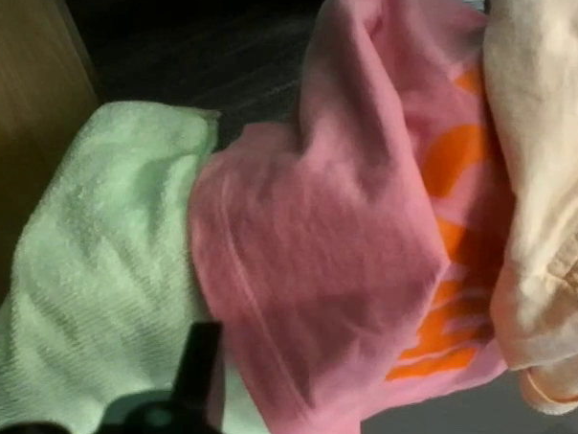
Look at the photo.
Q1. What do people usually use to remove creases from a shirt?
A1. An iron

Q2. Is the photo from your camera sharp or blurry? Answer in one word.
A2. Blurry

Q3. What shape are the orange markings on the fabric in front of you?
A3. Curved blobs and stripes

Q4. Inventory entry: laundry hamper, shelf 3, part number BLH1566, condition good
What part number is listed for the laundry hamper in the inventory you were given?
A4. BLH1566

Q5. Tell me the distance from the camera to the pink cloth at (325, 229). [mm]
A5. Around 237 mm

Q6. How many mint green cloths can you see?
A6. Just one

